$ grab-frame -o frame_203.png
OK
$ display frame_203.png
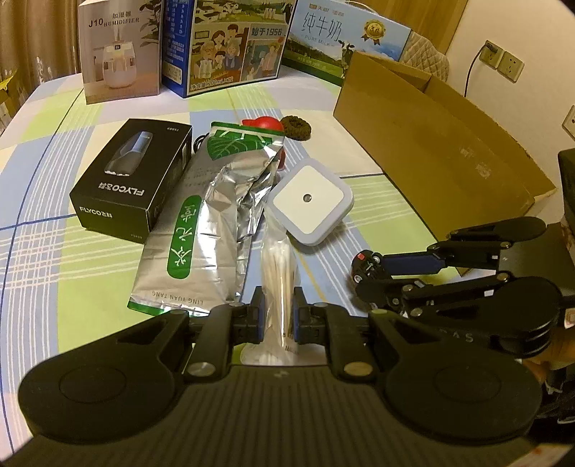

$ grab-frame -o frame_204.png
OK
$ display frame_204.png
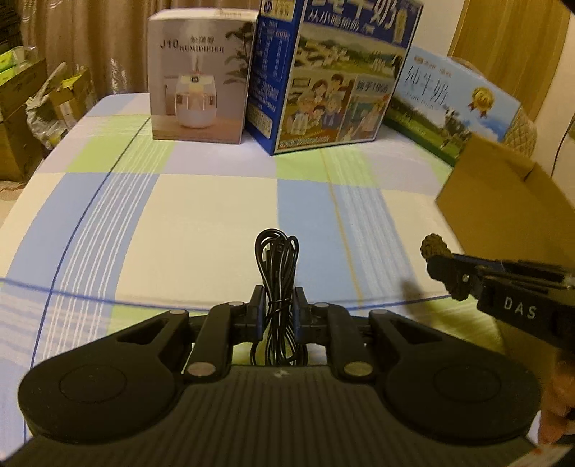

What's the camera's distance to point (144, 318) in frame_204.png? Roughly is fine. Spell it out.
eighteen centimetres
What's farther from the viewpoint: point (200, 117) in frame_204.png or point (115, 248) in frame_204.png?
point (200, 117) in frame_204.png
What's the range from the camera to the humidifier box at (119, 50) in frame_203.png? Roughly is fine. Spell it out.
twenty-eight centimetres
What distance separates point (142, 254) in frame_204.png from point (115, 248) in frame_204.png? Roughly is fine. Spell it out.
three centimetres
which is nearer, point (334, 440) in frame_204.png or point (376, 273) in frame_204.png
point (334, 440) in frame_204.png
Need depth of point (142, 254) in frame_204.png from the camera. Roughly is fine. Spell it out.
twenty-two centimetres
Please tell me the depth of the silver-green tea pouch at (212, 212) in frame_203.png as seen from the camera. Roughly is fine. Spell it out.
nineteen centimetres
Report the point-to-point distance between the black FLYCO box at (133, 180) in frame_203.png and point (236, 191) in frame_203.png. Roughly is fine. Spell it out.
nine centimetres
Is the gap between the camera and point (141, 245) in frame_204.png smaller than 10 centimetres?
no
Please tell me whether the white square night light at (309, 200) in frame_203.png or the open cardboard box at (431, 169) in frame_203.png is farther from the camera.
the open cardboard box
